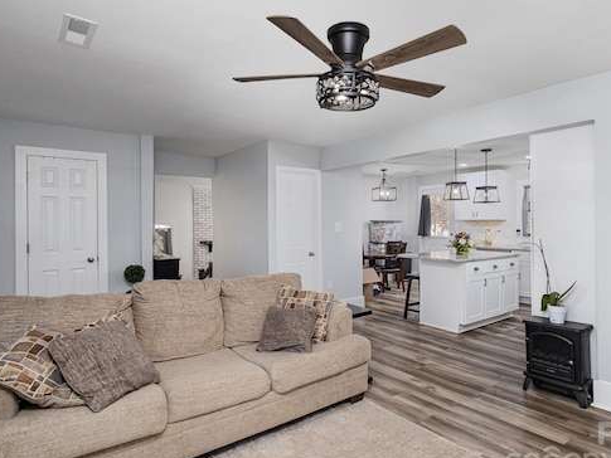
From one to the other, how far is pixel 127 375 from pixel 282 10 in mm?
2176

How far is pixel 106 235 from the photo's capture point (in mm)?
5194

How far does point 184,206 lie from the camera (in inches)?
386

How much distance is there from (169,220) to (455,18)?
27.8ft

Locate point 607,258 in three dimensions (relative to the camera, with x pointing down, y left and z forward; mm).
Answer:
(229, -2344, 2880)

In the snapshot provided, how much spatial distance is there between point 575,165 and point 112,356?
12.4ft

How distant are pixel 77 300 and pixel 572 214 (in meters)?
3.89

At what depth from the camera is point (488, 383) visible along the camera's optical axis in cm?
328

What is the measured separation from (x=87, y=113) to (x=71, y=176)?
106cm

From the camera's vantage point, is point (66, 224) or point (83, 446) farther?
point (66, 224)

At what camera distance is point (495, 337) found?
4.59 meters

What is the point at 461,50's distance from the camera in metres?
2.63

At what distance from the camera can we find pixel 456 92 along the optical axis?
345 cm

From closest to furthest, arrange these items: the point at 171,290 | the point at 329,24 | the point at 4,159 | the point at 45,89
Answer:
the point at 329,24 < the point at 171,290 < the point at 45,89 < the point at 4,159

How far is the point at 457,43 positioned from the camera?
1670 millimetres

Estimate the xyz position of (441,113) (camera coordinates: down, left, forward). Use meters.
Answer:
(-1.25, -1.48, 4.11)

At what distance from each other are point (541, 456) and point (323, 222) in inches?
167

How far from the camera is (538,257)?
11.4ft

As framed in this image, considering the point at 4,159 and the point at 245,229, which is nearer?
the point at 4,159

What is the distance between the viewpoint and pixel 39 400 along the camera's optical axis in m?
1.90

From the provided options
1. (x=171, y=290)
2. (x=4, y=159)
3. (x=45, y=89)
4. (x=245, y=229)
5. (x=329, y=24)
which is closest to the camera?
(x=329, y=24)

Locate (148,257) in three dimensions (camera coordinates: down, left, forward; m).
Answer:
(0.39, 2.16, 5.47)

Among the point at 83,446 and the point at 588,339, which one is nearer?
the point at 83,446
